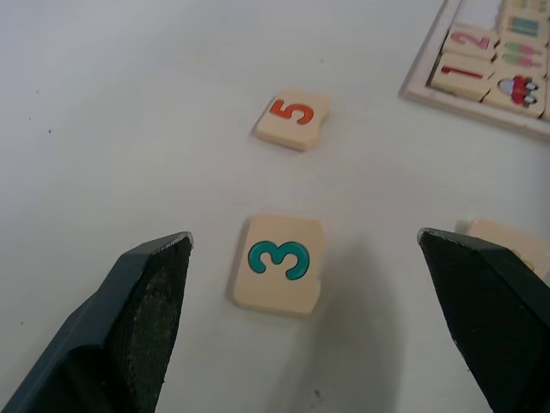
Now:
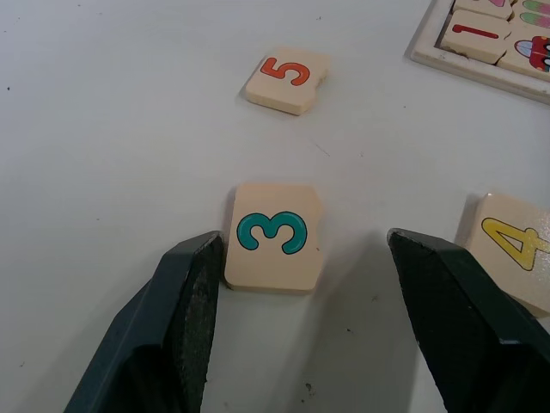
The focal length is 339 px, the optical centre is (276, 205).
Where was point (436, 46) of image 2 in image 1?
[427, 85]
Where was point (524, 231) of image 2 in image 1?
hidden
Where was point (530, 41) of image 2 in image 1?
[512, 80]
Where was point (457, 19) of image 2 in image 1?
[445, 61]
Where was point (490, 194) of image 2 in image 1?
[476, 221]
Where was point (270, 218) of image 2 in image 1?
[278, 246]
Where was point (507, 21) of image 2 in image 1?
[490, 61]
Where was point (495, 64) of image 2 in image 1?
[480, 101]
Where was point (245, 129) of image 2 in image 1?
[257, 165]
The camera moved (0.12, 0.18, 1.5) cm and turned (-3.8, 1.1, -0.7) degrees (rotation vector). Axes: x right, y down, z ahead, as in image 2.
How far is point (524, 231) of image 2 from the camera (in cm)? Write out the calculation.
Same point in image 1: hidden, so can't triangulate
Depth by eye ≈ 10.7 cm
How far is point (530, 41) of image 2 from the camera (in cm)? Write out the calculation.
Same point in image 1: (512, 80)
Lens distortion: small
Without the rotation = (512, 80) rotated by (3.8, -1.1, 0.7) degrees = (510, 59)
Parallax in x = 510 - 530 = -20 px
Pixels from centre = 510 - 276 = 234 px
Depth = (focal length · move right - pixels from centre · move ahead) / parallax = (339 · 0.12 - 234 · 1.5) / (-20) = (40.68 - 351) / (-20) = -310.32 / (-20) = 15.5 cm
